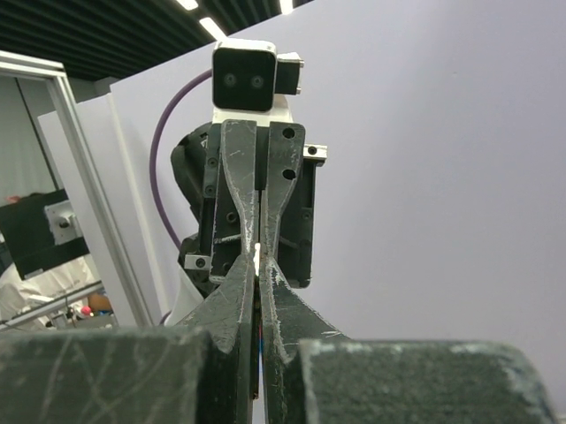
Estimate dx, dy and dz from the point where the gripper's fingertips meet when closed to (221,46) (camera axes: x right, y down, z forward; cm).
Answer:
(-2.9, -13.5, 10.0)

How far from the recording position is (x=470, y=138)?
0.730 meters

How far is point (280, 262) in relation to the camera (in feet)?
0.766

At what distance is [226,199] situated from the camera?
230 mm

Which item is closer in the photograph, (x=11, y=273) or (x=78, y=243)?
(x=78, y=243)

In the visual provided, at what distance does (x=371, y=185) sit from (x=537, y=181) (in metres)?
0.295

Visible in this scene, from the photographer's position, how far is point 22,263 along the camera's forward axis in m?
1.056

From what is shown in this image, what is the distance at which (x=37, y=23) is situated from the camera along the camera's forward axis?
2999 millimetres

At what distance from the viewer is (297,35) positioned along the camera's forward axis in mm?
743

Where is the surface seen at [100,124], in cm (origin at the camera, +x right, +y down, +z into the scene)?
(-44.0, -21.2, 89.8)

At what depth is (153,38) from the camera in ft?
12.731

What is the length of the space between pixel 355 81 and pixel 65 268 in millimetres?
1592

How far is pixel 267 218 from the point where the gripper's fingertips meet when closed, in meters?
0.046

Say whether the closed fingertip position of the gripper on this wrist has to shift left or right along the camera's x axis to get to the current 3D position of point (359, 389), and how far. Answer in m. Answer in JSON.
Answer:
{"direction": "right", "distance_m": 0.017}

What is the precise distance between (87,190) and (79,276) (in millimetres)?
1201

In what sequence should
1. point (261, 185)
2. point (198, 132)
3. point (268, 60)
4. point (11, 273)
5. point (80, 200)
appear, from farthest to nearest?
point (11, 273) > point (80, 200) > point (198, 132) > point (268, 60) > point (261, 185)

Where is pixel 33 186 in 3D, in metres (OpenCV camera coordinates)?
(-2.318, -0.234, 3.410)

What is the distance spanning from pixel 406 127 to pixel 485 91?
145 mm

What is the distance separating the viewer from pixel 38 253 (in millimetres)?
1083

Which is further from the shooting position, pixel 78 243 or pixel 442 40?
pixel 78 243

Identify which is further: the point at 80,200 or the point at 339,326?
the point at 80,200

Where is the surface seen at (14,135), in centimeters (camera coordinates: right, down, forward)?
(-245.3, -70.0, 335.0)

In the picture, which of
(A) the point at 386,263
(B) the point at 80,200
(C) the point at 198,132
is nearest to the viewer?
(C) the point at 198,132

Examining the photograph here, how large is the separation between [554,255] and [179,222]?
2.527 feet

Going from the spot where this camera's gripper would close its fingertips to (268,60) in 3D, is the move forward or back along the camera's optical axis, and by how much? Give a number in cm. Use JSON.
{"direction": "forward", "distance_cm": 10.4}

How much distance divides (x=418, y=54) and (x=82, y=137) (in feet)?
2.188

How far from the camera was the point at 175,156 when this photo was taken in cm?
34.2
